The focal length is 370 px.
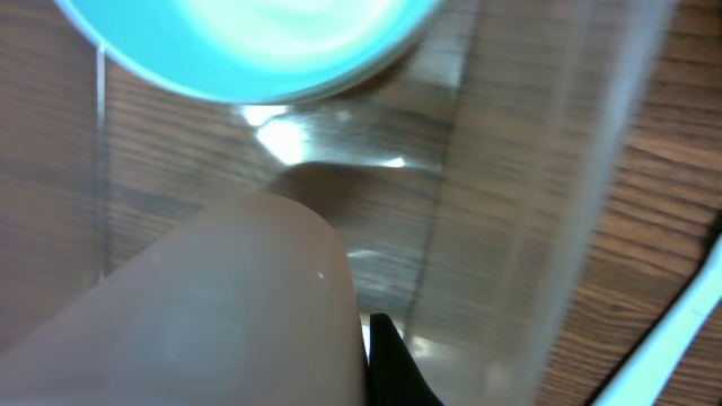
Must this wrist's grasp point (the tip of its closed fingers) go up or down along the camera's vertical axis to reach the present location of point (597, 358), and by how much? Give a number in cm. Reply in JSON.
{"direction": "down", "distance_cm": 3.8}

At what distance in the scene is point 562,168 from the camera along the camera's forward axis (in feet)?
0.501

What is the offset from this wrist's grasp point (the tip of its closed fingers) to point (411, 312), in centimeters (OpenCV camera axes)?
(2.6, 1.9, 8.0)

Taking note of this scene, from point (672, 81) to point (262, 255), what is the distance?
0.577 feet

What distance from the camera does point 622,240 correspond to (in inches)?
6.13

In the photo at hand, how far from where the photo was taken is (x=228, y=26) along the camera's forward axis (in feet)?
0.424

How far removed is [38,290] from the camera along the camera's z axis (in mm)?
200

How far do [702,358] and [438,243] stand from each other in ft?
0.417

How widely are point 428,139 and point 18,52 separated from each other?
19.6 centimetres

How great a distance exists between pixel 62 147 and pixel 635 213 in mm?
267

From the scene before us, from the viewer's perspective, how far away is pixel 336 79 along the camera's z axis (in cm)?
9.3

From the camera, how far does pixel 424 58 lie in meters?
0.150

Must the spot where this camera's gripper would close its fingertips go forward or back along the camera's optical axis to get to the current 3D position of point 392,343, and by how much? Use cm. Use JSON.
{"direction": "back", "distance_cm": 2.1}

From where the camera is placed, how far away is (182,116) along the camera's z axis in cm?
16.8

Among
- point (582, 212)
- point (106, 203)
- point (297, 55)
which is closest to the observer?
point (297, 55)

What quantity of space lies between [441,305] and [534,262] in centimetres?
4.6

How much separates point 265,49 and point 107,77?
0.092 metres

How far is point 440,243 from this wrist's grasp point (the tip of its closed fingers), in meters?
0.082

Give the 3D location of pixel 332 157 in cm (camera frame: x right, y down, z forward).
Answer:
(-1.1, -2.0, 16.4)

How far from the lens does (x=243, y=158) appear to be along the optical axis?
0.554 ft

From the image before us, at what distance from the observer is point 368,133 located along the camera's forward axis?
15.9 cm

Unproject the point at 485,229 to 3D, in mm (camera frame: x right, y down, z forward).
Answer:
(57, 13, 162)

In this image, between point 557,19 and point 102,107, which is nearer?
point 557,19

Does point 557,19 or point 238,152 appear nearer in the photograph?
point 557,19

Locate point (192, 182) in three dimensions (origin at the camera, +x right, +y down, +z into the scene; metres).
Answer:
(-0.079, -0.009, 0.175)

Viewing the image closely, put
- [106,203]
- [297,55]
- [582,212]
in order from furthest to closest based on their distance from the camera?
[106,203] → [582,212] → [297,55]
